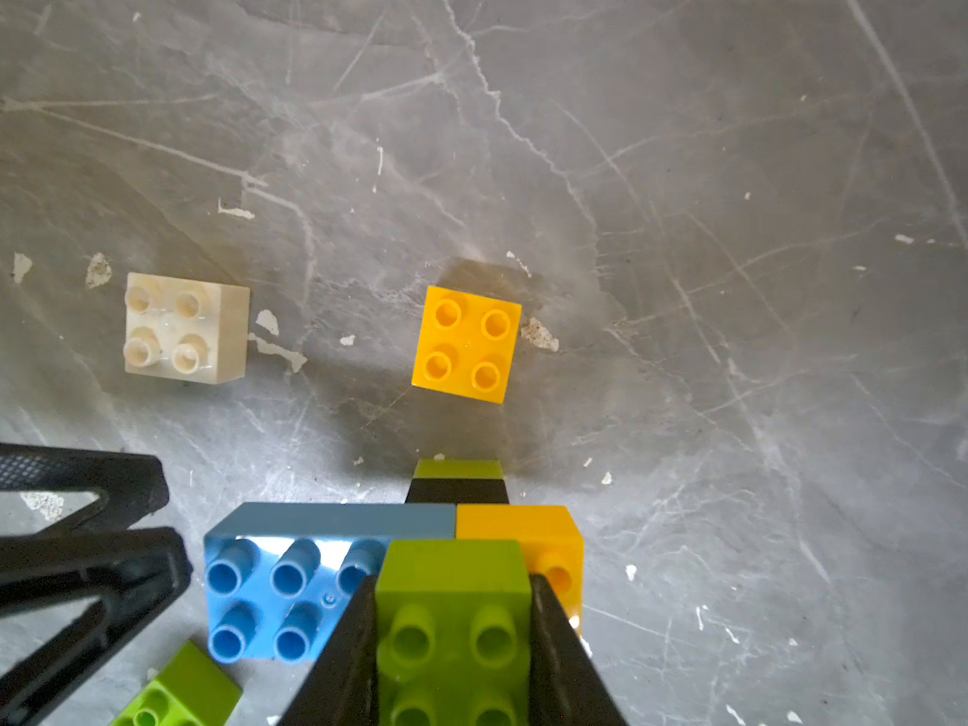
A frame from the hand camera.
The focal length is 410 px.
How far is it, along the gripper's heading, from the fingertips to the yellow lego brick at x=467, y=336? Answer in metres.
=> 0.060m
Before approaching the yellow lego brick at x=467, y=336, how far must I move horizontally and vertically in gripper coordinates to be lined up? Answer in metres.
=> right 0.005m / up 0.036m
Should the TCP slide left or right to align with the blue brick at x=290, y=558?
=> left
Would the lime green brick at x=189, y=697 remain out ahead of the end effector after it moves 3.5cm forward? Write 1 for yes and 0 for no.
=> 0
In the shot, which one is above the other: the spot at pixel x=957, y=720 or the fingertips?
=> the fingertips
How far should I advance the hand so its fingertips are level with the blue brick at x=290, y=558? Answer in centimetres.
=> 0.7cm
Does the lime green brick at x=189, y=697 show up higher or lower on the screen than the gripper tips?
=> lower
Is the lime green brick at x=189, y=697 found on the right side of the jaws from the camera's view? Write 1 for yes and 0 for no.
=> 0
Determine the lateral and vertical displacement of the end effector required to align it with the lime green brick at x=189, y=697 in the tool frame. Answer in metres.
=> left 0.100m / down 0.088m
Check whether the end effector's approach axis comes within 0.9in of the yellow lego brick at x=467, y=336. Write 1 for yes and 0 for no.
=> 0
